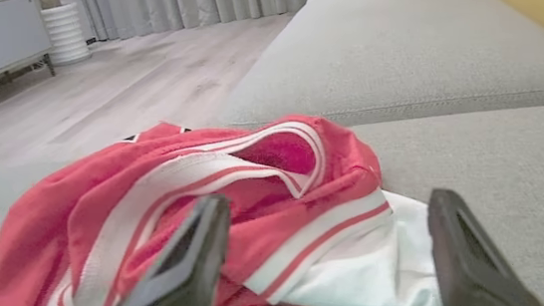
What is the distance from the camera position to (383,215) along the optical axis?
25.1 cm

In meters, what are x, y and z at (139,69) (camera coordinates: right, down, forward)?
(-0.742, -0.473, 2.894)

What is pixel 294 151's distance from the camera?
26.1 centimetres

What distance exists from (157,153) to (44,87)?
2.94 meters

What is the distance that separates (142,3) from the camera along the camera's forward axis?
3988mm

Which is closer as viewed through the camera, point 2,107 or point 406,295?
point 406,295

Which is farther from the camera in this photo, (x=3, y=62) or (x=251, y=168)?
(x=3, y=62)

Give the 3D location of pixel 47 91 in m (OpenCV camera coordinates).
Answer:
(-1.206, -0.331, 2.791)

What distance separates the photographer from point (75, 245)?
23.2 centimetres

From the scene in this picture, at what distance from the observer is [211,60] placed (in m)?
2.75

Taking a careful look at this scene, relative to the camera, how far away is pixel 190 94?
2201mm

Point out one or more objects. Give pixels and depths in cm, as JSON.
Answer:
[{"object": "garment", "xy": [277, 225], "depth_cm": 23.0}]

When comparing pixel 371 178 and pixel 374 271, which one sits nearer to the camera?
pixel 374 271

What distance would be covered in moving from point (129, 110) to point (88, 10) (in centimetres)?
231.8

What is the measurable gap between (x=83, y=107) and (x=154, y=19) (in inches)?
74.64

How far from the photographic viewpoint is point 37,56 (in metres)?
3.01

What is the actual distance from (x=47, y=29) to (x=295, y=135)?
3439 millimetres

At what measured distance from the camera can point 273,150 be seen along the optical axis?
260mm
